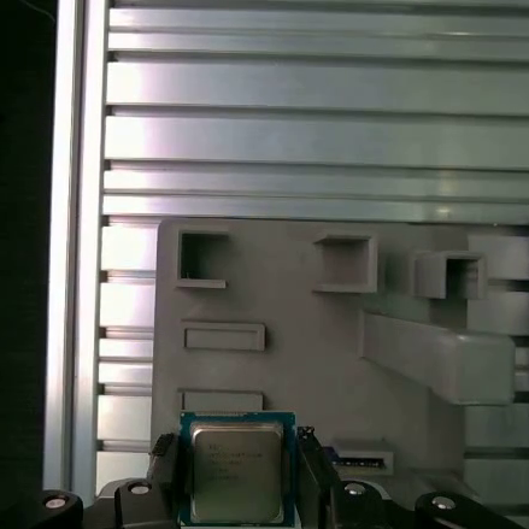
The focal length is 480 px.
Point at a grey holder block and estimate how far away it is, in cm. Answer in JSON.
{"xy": [448, 362], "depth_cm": 19.4}
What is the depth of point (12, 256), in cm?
118.9
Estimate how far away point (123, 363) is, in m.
0.338
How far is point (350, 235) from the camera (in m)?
0.295
